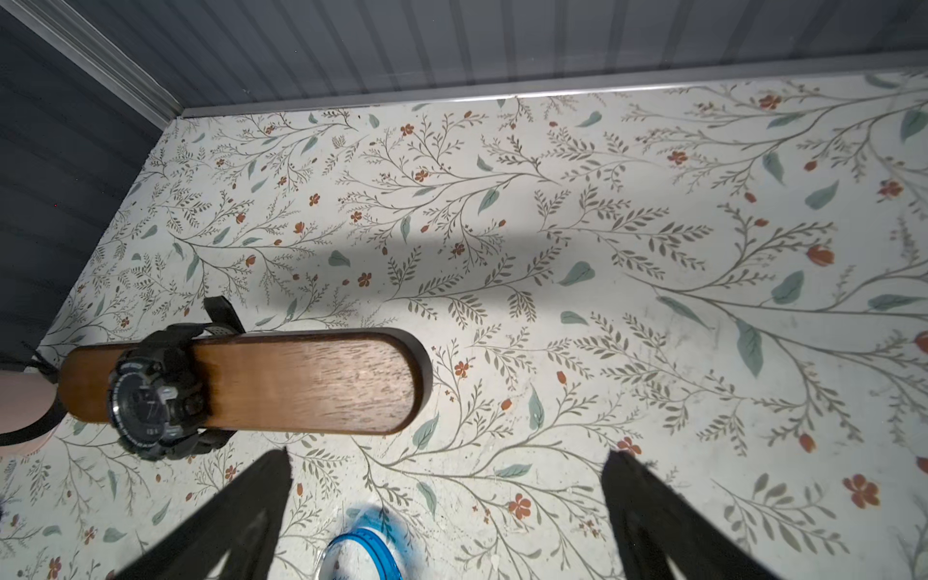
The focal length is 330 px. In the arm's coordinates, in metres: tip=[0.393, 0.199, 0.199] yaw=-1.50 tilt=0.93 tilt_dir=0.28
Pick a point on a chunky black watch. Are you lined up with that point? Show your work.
Chunky black watch: pixel (150, 402)
Where the gripper would land, going straight down: (513, 456)
Offset right in the picture ≈ -0.168 m
Offset up in the picture ≈ 0.024 m
Picture right, in the arm's axes = (cos(yaw), sin(yaw)) = (cos(-1.50), sin(-1.50)) = (0.071, -0.997)
Picture up, in the arm's axes = (-sin(yaw), cos(yaw)) = (0.997, 0.071)
Move = offset right · picture right + offset up · picture up = -0.168 · (0.071, -0.997) + 0.024 · (0.997, 0.071) = (0.012, 0.169) m
Goal = tip + move = (0.393, 0.199) + (0.012, 0.169) = (0.405, 0.368) m
Length of the move = √(0.012² + 0.169²) = 0.169 m
Lined up (within 0.02 m)? 0.169 ≥ 0.02, so no
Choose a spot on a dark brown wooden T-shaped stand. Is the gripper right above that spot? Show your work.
Dark brown wooden T-shaped stand: pixel (311, 381)
Where the gripper would land, going straight down: (513, 456)
Offset right in the picture ≈ -0.079 m
Offset up in the picture ≈ 0.032 m
Picture right, in the arm's axes = (cos(yaw), sin(yaw)) = (cos(-1.50), sin(-1.50)) = (0.071, -0.997)
Picture up, in the arm's axes = (-sin(yaw), cos(yaw)) = (0.997, 0.071)
Move = offset right · picture right + offset up · picture up = -0.079 · (0.071, -0.997) + 0.032 · (0.997, 0.071) = (0.026, 0.081) m
Goal = tip + move = (0.393, 0.199) + (0.026, 0.081) = (0.419, 0.280) m
Length of the move = √(0.026² + 0.081²) = 0.085 m
Lined up (within 0.02 m)? 0.085 ≥ 0.02, so no
